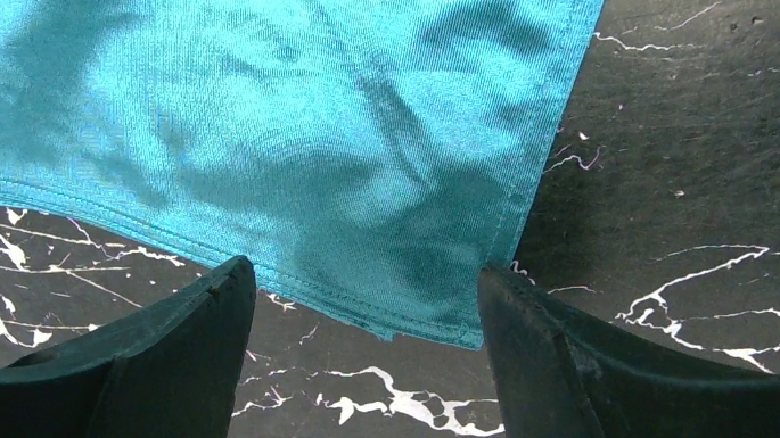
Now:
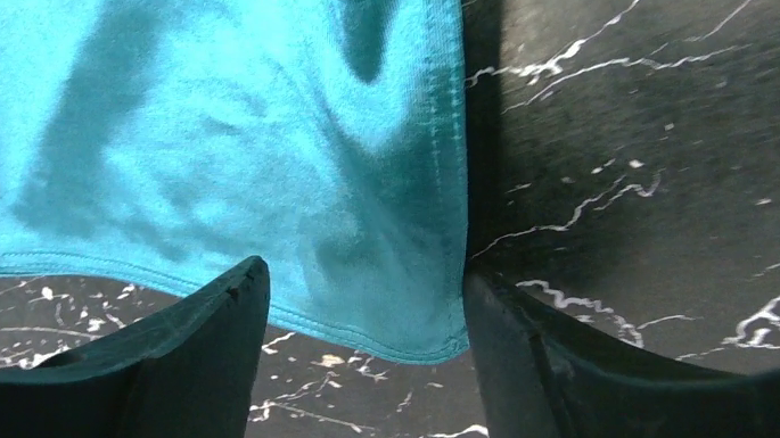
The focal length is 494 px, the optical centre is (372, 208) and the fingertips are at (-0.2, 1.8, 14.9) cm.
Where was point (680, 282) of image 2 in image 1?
[593, 256]
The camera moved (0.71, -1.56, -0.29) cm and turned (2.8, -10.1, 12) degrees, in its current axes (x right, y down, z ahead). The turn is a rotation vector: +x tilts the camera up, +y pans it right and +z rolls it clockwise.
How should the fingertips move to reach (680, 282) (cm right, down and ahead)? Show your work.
Match in image 1: (593, 256)
Lens distortion: small
Without the rotation = (593, 256) rotated by (-2.8, 10.1, -12) degrees = (717, 225)
Shift in y = 225 - 282 = -57 px
Pixels from centre = 225 - 208 = 17 px
Depth = (focal length * move down - pixels from centre * move ahead) / shift = (494 * (-1.56) - 17 * (-0.29)) / (-57) = (-770.64 - (-4.93)) / (-57) = -765.71 / (-57) = 13.4 cm
Right of the camera = (x - centre x) * depth / focal length = (680 - 372) * 13.4 / 494 = 8.4 cm
Down from the camera = (y - centre y) * depth / focal length = (282 - 208) * 13.4 / 494 = 2.0 cm
Offset = (right, down, depth) - fingertips = (8.4, 2.0, 13.4) - (-0.2, 1.8, 14.9) = (8.6, 0.2, -1.5) cm
Would the fingertips close on that exact spot? no
